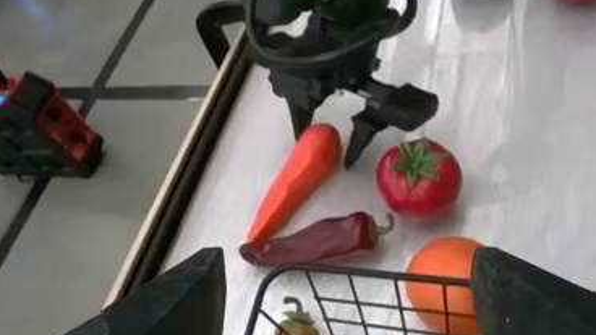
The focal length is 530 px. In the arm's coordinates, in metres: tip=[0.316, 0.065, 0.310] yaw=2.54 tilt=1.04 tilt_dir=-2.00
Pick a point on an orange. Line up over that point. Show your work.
Orange: pixel (444, 258)
Where the gripper would land: below the image
Offset right in the image ≈ 0.023 m
Offset up in the image ≈ 0.134 m
Image right, in the arm's axes = (cos(yaw), sin(yaw)) = (cos(2.54), sin(2.54)) = (-0.824, 0.566)
Image up, in the arm's axes = (-sin(yaw), cos(yaw)) = (-0.566, -0.824)
Move = offset right × image right + offset up × image up = 0.023 × (-0.824, 0.566) + 0.134 × (-0.566, -0.824) = (-0.095, -0.097) m
New position = tip + move = (0.316, 0.065) + (-0.095, -0.097) = (0.221, -0.032) m
Length of the move = √((-0.095)² + (-0.097)²) = 0.136 m
Lined up before the move (within 0.02 m)? 0.136 ≥ 0.02, so no
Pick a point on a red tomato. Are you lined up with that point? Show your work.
Red tomato: pixel (418, 169)
Where the gripper would land: below the image
Offset right in the image ≈ 0.016 m
Offset up in the image ≈ 0.219 m
Image right, in the arm's axes = (cos(yaw), sin(yaw)) = (cos(2.54), sin(2.54)) = (-0.824, 0.566)
Image up, in the arm's axes = (-sin(yaw), cos(yaw)) = (-0.566, -0.824)
Move = offset right × image right + offset up × image up = 0.016 × (-0.824, 0.566) + 0.219 × (-0.566, -0.824) = (-0.137, -0.171) m
New position = tip + move = (0.316, 0.065) + (-0.137, -0.171) = (0.179, -0.106) m
Length of the move = √((-0.137)² + (-0.171)²) = 0.219 m
Lined up (within 0.02 m)? 0.219 ≥ 0.02, so no
